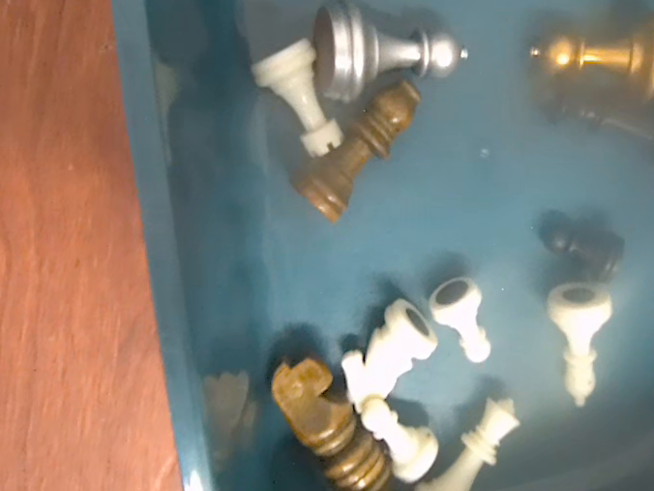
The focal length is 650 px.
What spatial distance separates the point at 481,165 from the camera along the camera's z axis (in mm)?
192

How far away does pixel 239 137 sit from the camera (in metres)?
0.19

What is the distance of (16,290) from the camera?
20.1 cm

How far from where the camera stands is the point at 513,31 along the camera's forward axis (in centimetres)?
18.6

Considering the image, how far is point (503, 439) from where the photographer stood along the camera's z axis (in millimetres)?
205

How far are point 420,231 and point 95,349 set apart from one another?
0.313 ft

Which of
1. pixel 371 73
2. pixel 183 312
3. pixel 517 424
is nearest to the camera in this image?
pixel 183 312

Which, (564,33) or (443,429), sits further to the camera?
(443,429)

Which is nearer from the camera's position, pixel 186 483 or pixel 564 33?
pixel 186 483

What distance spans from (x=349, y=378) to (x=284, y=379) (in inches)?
0.74

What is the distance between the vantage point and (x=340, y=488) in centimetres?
19.6

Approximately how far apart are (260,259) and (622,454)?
132 mm

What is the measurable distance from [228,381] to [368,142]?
68mm

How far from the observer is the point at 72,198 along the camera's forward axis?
0.20 meters

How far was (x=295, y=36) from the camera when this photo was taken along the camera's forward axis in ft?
0.61

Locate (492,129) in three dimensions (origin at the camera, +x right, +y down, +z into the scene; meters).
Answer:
(0.051, -0.033, 0.190)

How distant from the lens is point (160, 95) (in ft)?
0.43

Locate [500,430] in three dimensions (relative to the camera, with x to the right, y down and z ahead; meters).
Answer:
(0.054, 0.053, 0.196)

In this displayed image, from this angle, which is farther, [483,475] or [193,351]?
[483,475]

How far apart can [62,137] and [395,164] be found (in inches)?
3.50

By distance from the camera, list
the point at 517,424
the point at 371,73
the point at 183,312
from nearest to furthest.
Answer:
the point at 183,312, the point at 371,73, the point at 517,424

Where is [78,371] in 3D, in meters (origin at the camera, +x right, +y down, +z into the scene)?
(-0.065, 0.032, 0.205)

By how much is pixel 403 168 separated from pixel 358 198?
0.02 meters
